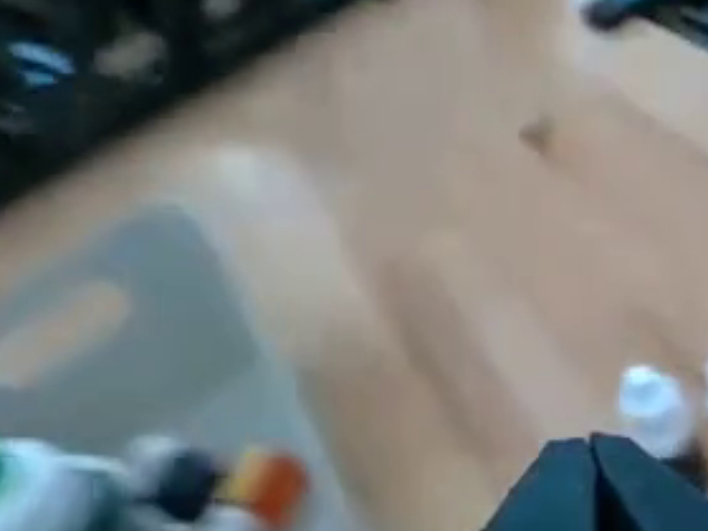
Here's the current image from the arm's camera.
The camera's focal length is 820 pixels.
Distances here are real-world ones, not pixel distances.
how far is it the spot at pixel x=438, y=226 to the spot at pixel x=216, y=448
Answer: 12.7 centimeters
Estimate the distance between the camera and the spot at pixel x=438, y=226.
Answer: 35.2 centimeters
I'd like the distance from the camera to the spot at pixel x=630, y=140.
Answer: 33.3 centimeters
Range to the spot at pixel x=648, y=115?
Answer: 33.9 centimeters
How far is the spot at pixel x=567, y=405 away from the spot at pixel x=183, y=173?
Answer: 31.8 centimeters
